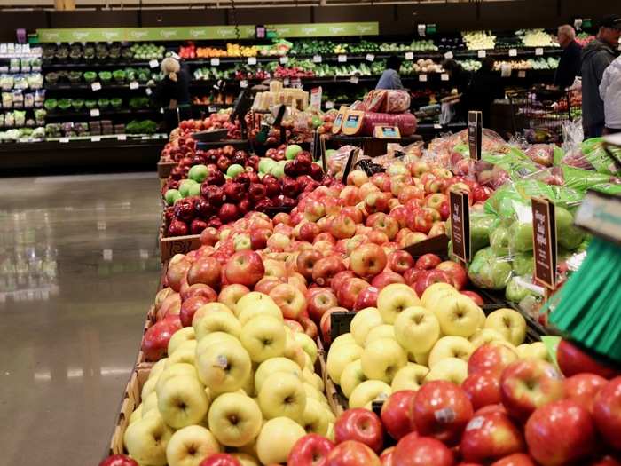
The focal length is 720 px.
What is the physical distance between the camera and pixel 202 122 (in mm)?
8664

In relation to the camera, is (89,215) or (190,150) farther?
(89,215)

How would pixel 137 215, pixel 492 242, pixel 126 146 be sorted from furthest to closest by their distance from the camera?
pixel 126 146, pixel 137 215, pixel 492 242

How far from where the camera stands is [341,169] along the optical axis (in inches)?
181

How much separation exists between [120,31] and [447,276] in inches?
442

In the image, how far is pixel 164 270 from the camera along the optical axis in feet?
12.0

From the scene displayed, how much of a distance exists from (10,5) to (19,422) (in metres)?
11.3

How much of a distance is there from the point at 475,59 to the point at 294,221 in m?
9.33

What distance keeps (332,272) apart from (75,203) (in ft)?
24.7

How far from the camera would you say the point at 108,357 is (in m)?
4.30

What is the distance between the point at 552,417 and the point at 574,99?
24.9ft

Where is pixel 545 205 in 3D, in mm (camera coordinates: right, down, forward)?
(597, -70, 1819)

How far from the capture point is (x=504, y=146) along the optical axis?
3787mm

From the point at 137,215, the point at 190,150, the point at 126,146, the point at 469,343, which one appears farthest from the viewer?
the point at 126,146

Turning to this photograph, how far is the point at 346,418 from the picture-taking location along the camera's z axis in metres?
1.44

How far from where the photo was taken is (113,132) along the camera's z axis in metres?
12.4

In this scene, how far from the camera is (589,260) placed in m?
1.05

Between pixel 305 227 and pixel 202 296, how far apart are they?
3.39 ft

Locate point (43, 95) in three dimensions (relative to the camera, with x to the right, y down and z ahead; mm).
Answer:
(-4597, -2371, 12336)

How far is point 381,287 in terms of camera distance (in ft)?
8.16

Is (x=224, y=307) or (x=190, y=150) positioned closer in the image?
(x=224, y=307)

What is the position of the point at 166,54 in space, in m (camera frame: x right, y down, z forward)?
(-2.46, -3.04, 12.21)
